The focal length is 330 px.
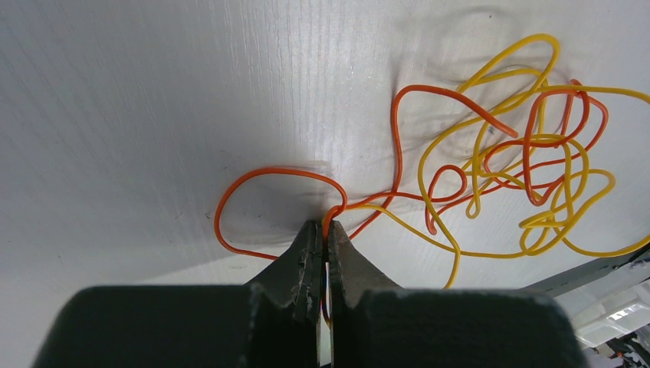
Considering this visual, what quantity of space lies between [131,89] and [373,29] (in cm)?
6.4

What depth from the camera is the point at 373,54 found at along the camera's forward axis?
9.6 centimetres

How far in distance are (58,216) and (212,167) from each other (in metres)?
0.049

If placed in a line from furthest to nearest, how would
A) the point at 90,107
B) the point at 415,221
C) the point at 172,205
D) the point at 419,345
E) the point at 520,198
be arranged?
the point at 520,198 → the point at 415,221 → the point at 172,205 → the point at 90,107 → the point at 419,345

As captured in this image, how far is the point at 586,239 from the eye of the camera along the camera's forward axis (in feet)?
1.077

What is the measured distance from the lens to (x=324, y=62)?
93mm

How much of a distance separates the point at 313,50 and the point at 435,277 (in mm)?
212

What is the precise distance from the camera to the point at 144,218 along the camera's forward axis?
0.371 ft

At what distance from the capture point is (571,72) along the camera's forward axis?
0.133 meters

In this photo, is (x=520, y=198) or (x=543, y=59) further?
(x=520, y=198)

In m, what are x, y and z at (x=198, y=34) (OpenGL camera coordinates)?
(-0.031, 0.036, -0.077)

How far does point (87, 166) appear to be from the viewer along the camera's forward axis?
92 millimetres

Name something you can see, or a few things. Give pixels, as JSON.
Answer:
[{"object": "orange cable", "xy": [269, 172]}]

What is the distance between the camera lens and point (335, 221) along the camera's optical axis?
138mm

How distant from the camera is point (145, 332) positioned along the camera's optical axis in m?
0.031

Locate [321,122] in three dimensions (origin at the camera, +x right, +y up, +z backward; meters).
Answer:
(-0.003, 0.021, -0.108)

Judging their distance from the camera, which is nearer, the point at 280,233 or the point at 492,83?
the point at 492,83

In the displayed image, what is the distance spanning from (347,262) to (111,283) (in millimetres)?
102
